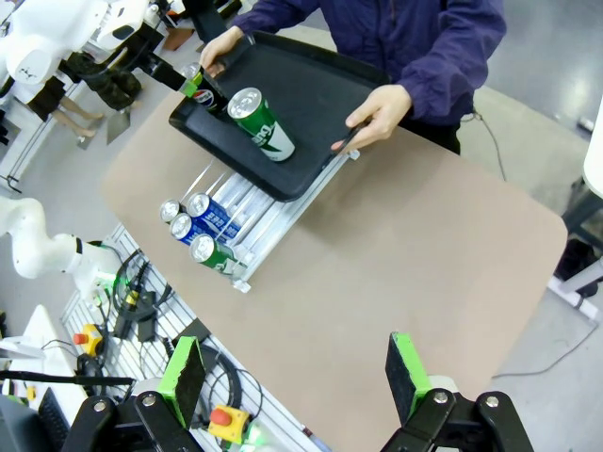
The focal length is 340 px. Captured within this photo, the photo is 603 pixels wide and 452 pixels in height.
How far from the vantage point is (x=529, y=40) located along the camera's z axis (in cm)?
167.3

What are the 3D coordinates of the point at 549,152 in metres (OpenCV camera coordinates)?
(1.272, -0.429, 1.411)

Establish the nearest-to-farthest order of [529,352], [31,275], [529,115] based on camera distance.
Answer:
[31,275] < [529,352] < [529,115]

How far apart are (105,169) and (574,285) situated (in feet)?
10.56

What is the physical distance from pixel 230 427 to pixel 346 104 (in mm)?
701

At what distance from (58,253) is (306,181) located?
73.8 cm

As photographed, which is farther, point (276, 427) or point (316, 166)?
point (276, 427)

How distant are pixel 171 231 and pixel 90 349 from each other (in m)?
0.62

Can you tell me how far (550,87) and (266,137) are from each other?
1968 mm

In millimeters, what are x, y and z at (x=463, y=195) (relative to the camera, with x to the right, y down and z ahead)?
(310, -77, 613)

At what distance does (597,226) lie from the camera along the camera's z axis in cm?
116.3

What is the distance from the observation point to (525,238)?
0.55 metres

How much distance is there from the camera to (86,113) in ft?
9.07

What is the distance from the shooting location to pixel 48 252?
744 millimetres

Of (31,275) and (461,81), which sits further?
(31,275)

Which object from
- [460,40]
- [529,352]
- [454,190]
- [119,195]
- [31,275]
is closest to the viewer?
[460,40]

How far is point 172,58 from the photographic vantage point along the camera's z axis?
282.9 cm

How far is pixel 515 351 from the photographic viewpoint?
1202mm

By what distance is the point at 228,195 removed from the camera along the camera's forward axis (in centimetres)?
78.2

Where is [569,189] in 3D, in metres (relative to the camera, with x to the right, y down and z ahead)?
(1.310, -0.224, 1.316)

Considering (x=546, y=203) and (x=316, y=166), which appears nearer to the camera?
(x=316, y=166)

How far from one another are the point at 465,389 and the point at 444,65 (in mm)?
544

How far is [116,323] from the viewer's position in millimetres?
922
